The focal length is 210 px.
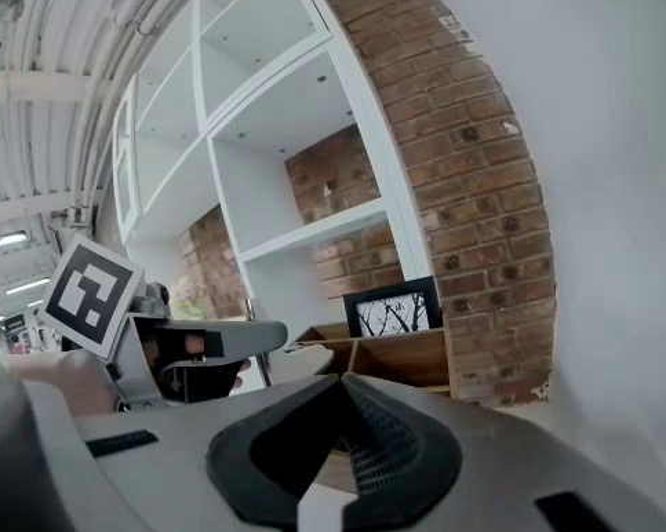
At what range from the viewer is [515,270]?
414 mm

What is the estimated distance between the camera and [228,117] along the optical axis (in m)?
0.304

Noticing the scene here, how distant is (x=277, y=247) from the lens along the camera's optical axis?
1.019 ft

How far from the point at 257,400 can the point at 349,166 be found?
580 millimetres

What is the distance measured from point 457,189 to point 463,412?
0.519 metres

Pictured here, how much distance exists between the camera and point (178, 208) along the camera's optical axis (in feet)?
1.960

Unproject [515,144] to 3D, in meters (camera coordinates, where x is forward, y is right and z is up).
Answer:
(0.357, 0.429, 0.296)

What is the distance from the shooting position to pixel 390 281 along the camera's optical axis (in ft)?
1.833

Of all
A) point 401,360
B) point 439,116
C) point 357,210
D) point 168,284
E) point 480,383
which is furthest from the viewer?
point 168,284

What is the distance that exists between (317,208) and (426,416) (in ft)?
1.972

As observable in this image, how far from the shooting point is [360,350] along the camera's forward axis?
0.213 m

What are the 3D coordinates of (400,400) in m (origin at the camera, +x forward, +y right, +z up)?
(0.073, 0.027, -0.055)

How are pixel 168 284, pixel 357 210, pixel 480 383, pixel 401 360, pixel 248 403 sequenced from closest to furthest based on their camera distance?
pixel 248 403
pixel 401 360
pixel 357 210
pixel 480 383
pixel 168 284

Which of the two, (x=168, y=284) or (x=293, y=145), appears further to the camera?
(x=168, y=284)

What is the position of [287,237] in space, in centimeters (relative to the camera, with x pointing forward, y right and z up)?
(30.0, -6.6, 4.1)

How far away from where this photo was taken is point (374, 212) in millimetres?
240

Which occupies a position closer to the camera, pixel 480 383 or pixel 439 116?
pixel 439 116

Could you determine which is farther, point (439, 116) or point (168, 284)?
point (168, 284)

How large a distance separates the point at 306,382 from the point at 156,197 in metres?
0.652

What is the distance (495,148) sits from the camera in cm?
38.1

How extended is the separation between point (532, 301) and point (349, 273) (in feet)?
1.679

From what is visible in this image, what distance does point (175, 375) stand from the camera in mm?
152

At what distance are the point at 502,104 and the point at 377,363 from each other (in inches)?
25.06
